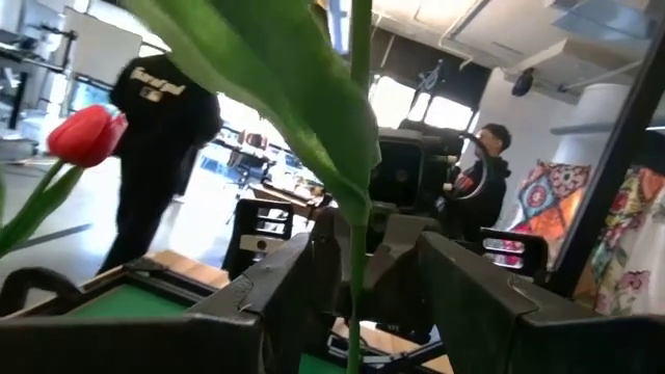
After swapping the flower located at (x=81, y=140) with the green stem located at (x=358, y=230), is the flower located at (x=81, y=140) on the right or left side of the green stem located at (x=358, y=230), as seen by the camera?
right
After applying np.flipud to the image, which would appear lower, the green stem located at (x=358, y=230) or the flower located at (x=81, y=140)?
the flower
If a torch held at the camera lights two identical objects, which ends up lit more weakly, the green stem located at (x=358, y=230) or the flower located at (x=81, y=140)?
the flower
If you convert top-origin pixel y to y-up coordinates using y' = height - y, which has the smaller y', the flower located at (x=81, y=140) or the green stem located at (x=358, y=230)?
the green stem
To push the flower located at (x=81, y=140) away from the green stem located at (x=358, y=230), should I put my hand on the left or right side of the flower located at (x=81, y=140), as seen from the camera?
right
